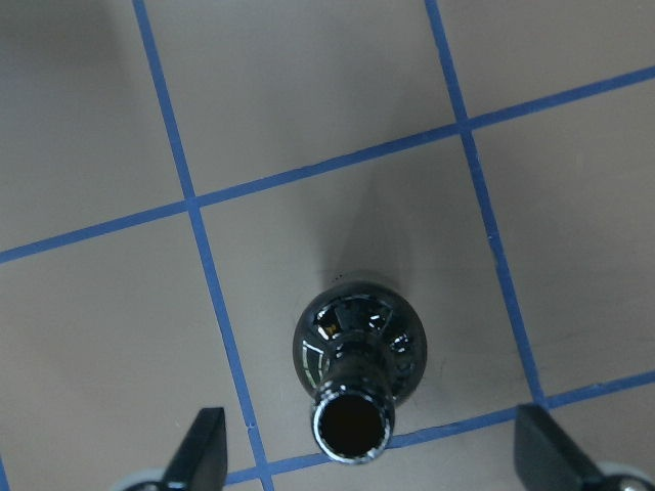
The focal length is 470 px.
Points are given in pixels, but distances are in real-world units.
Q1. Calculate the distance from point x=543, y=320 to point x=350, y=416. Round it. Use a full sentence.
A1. Between point x=543, y=320 and point x=350, y=416, the distance is 29 centimeters.

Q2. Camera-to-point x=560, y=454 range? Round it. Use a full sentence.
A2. Seen from the camera, point x=560, y=454 lies at a depth of 12 centimeters.

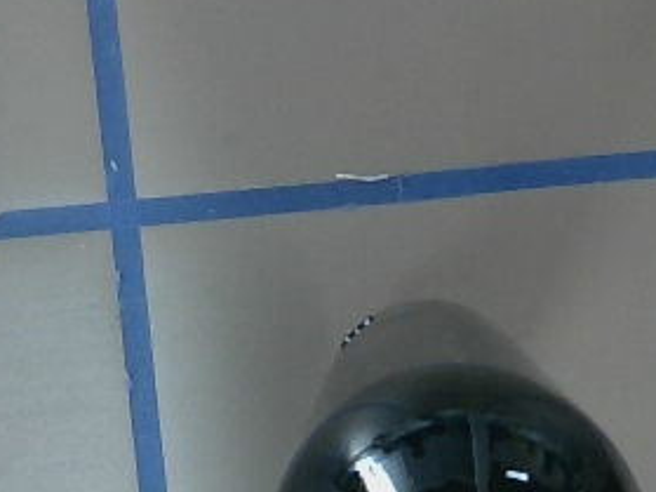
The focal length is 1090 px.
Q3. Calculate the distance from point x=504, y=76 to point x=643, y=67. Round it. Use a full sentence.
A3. Between point x=504, y=76 and point x=643, y=67, the distance is 5 centimeters.

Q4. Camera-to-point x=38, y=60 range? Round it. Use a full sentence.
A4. Seen from the camera, point x=38, y=60 lies at a depth of 39 centimeters.

